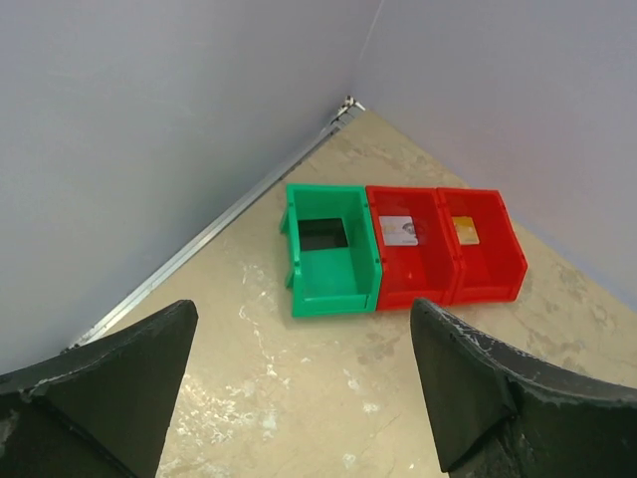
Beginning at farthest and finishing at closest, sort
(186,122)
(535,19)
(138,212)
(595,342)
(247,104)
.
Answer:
1. (595,342)
2. (535,19)
3. (247,104)
4. (138,212)
5. (186,122)

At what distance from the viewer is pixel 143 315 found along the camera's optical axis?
0.508 metres

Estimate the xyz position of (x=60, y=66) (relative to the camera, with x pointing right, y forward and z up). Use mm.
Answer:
(-173, 251, 116)

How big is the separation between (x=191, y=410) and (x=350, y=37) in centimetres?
58.6

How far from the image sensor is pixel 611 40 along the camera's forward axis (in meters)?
0.479

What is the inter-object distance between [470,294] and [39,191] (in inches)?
21.38

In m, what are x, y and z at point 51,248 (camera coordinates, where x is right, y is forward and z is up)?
(-0.253, 0.355, -0.006)

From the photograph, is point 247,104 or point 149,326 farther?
point 247,104

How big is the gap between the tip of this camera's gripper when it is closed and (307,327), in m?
0.412

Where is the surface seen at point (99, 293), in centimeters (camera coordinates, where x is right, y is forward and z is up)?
(-27.7, 47.4, -6.3)

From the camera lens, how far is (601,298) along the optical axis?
69.6cm

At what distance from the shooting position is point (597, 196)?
2.024 feet

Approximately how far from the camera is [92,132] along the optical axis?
0.307 metres

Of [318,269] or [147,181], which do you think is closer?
[147,181]

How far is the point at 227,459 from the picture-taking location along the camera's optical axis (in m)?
0.456

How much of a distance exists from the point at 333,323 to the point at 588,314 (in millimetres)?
465

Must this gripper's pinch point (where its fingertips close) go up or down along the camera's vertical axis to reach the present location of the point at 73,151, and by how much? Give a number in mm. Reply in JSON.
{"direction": "up", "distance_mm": 97}

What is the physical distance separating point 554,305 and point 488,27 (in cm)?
46.4

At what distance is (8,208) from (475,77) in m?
0.624

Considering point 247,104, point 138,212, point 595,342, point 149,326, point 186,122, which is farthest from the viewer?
point 595,342

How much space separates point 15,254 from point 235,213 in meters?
0.318

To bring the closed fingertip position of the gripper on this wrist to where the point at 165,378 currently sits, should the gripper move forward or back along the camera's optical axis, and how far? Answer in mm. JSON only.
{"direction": "back", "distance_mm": 31}

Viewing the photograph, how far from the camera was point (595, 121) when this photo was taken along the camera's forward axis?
1.802 ft

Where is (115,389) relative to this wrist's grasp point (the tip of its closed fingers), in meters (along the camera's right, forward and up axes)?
(-0.040, -0.059, -0.009)

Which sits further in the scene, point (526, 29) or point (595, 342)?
point (595, 342)

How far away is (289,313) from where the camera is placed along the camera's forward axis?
55.2 cm

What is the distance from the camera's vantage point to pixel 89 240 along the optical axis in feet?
1.290
